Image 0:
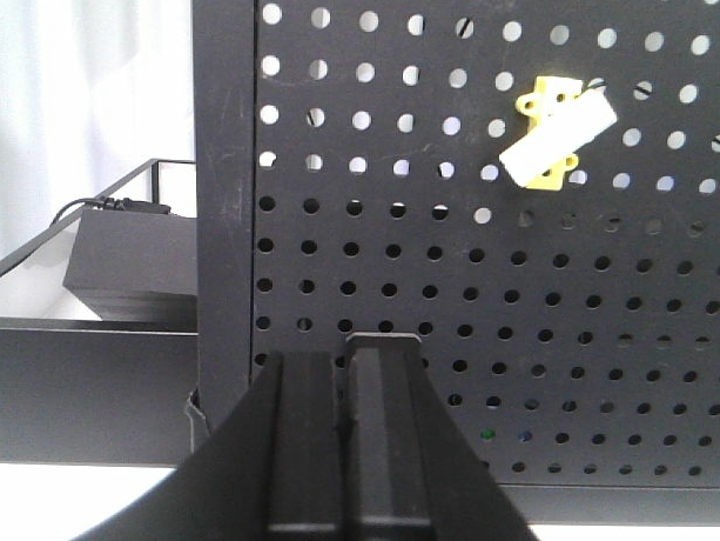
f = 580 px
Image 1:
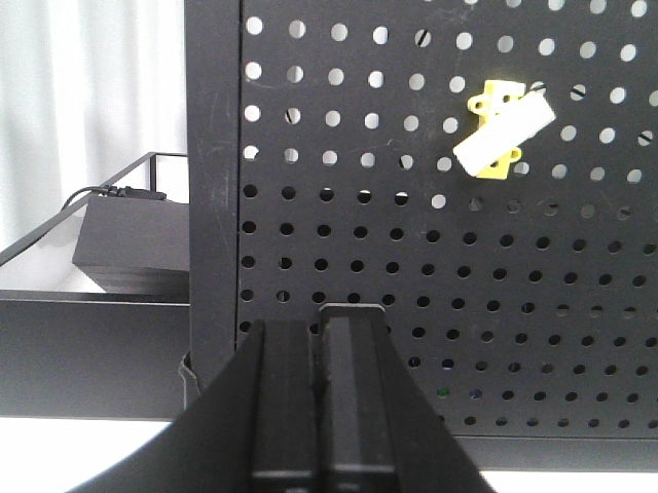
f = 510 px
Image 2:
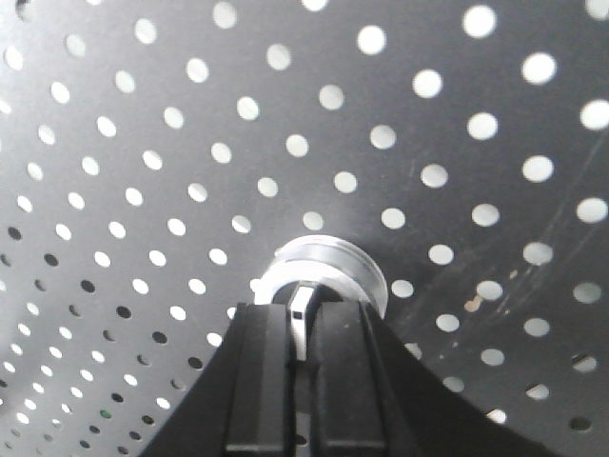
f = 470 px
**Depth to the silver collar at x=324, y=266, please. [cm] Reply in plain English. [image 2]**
The camera is 12.4 cm from the silver collar at x=324, y=266.

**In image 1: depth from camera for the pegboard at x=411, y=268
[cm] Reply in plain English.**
It's roughly 22.3 cm from the lens.

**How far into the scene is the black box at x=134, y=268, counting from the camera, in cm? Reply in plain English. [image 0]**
Looks like 26.4 cm.

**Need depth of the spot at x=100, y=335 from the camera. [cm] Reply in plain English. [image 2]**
Somewhere near 18.6 cm.

